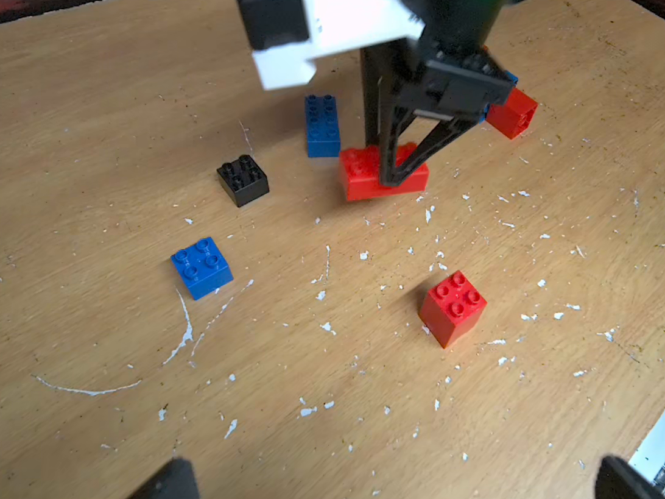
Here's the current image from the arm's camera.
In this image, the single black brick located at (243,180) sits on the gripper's left.
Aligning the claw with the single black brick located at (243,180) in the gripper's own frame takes 12.1 cm to the left and 2.6 cm down.
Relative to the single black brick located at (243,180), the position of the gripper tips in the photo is lower.
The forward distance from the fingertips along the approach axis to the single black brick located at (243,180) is 27.5 cm.
